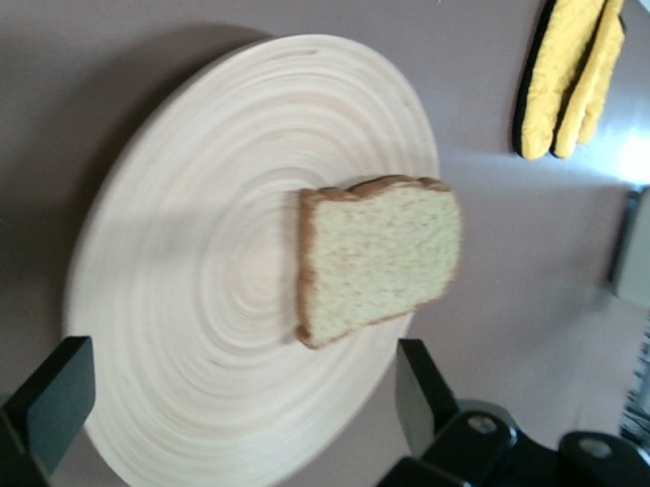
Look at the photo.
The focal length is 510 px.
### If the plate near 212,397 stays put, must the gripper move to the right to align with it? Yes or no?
No.

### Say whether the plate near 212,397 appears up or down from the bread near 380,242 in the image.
Down.

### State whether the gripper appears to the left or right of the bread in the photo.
Left.

